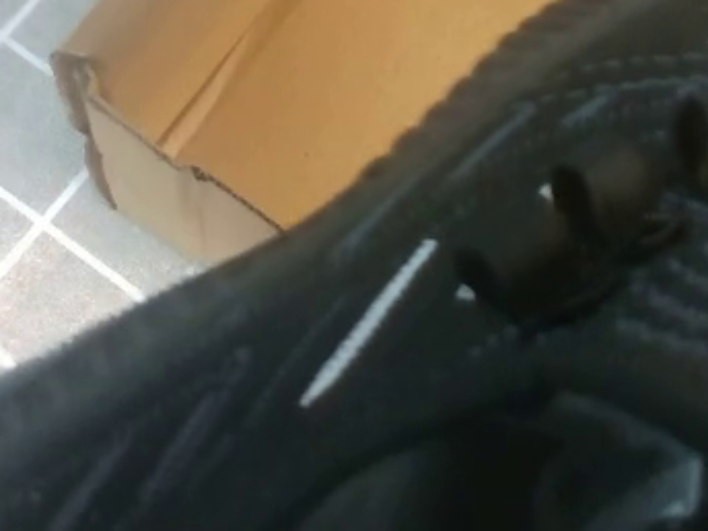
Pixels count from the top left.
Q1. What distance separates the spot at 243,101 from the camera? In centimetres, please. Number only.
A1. 39.3

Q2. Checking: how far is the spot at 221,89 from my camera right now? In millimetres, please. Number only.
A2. 392

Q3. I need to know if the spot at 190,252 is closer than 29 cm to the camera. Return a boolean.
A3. false

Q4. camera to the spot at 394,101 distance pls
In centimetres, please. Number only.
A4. 39.9

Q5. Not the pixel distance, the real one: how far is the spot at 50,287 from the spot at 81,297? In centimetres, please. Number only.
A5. 1.0

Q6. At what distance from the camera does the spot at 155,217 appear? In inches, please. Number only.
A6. 13.7

